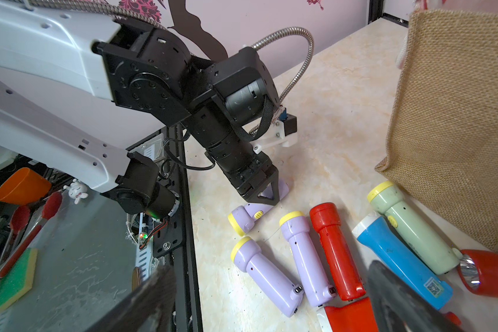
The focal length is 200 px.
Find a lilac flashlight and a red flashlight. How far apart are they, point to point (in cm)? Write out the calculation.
Lilac flashlight: pixel (320, 291), depth ≈ 26.1 cm
Red flashlight: pixel (323, 214), depth ≈ 30.4 cm
Offset in the image plane ≈ 8.6 cm
Depth offset = 30.4 - 26.1 = 4.3 cm
Straight-line distance = √(offset in the image plane² + depth offset²) = √(8.6² + 4.3²) = 9.6 cm
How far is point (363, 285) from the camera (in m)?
0.25
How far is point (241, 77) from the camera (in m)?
0.21
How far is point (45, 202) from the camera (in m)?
0.63
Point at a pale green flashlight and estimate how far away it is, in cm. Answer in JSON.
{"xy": [386, 198], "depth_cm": 28.8}
